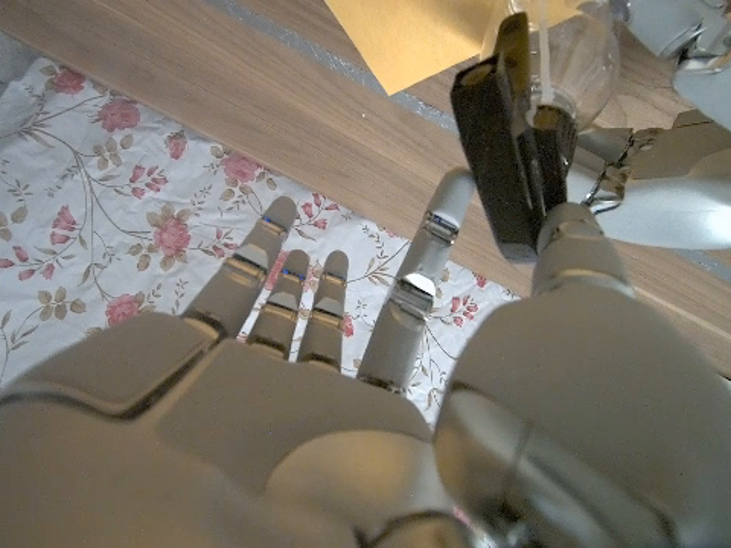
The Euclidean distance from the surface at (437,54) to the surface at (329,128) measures 175 mm.
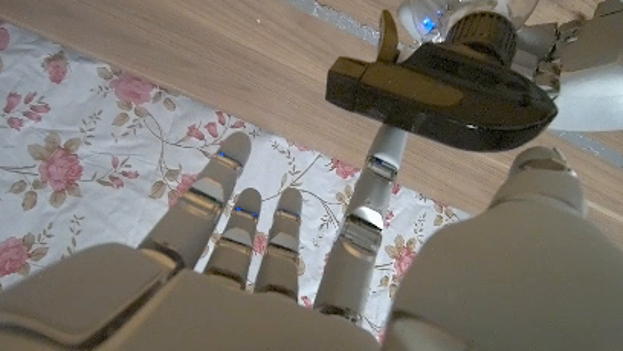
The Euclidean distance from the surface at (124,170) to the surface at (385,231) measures 450 mm.
